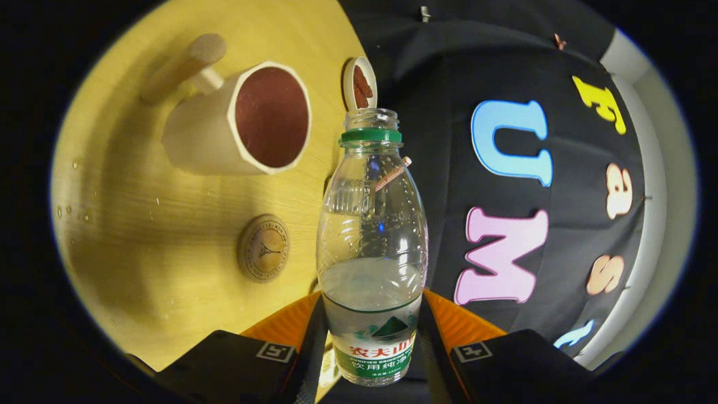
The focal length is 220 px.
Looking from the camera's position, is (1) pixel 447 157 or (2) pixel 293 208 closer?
(2) pixel 293 208

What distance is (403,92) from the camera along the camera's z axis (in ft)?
2.27

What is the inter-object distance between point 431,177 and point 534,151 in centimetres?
37.6

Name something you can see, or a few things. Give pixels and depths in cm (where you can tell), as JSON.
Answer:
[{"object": "cream cup", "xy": [240, 121]}, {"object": "clear plastic bottle", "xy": [371, 232]}, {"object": "yellow wooden table", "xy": [159, 240]}, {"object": "round brown coaster", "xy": [263, 248], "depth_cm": 25.2}, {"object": "black booth cloth", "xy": [547, 70]}]

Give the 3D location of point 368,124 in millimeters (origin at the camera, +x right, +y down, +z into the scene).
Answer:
(4, -42, 100)

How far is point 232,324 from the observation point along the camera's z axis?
18.8 centimetres

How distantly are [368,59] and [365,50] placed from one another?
0.06 metres

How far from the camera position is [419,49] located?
0.67m

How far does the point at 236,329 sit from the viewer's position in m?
0.19

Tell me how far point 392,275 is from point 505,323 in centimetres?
79.2

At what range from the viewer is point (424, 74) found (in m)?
0.67

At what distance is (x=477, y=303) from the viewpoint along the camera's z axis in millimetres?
573

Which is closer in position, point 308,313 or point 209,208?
point 308,313

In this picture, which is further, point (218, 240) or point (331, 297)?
point (218, 240)

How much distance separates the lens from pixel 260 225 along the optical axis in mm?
253

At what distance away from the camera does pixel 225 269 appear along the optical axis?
200 mm

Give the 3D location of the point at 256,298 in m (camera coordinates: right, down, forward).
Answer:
(-0.130, 0.137, 0.233)

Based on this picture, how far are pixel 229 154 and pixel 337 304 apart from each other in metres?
0.11
